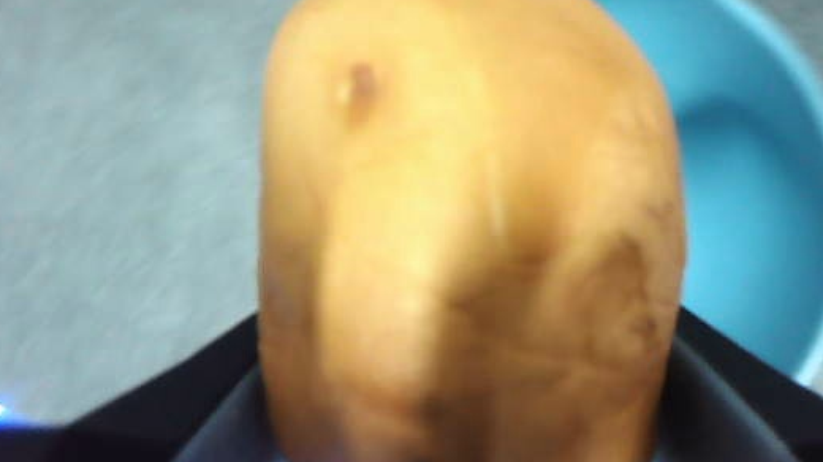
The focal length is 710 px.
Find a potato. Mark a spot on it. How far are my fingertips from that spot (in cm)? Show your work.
Where the fingertips would meet: at (482, 295), depth ≈ 13.4 cm
Potato: at (470, 239), depth ≈ 7.0 cm
Forward = object depth - fingertip depth = 7.0 - 13.4 = -6.4 cm
Right of the fingertips ≈ -0.1 cm
Down from the fingertips ≈ -1.8 cm
Distance = √(forward² + right² + down²) = √((-6.4)² + (-0.1)² + (-1.8)²) = 6.6 cm
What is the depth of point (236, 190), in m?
0.220
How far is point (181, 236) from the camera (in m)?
0.224
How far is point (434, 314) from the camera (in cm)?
6.9
